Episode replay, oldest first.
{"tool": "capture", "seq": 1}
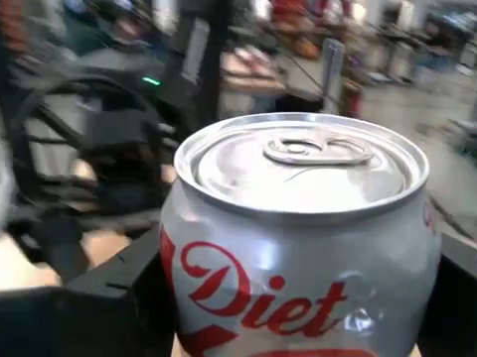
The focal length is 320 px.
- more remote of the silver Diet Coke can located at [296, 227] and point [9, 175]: point [9, 175]
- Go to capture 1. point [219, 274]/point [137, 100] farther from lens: point [137, 100]
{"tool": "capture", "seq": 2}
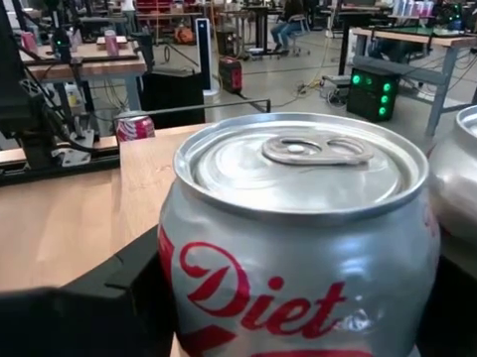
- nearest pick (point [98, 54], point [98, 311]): point [98, 311]
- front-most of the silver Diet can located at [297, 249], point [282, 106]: silver Diet can located at [297, 249]
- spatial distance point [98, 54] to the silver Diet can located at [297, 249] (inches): 88
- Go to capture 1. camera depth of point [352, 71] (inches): 195
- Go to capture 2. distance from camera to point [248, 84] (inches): 176
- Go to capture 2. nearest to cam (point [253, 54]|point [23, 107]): point [23, 107]
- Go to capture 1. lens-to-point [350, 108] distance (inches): 154
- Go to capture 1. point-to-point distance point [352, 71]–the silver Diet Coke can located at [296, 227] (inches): 215
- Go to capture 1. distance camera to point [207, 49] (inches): 17
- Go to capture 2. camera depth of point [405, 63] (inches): 139
